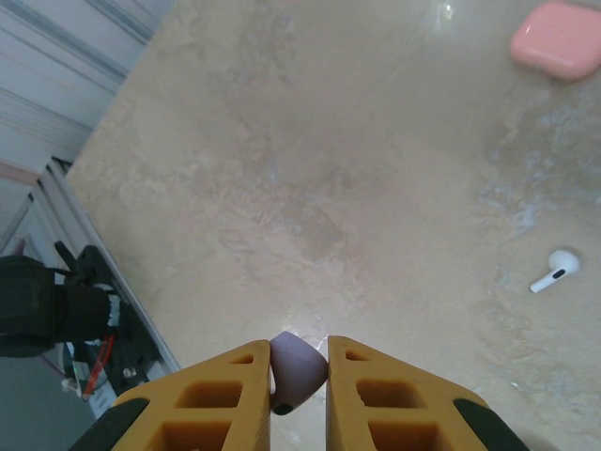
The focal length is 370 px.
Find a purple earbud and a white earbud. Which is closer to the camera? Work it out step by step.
Purple earbud: pixel (299, 371), depth ≈ 8.4 cm
White earbud: pixel (554, 270), depth ≈ 23.2 cm
Compare the depths: 8.4 < 23.2
Closer: purple earbud
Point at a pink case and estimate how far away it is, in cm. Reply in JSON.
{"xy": [557, 26], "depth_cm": 25.1}
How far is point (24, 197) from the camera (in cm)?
61.2
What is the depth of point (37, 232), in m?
0.58
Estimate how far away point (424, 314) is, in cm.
27.3
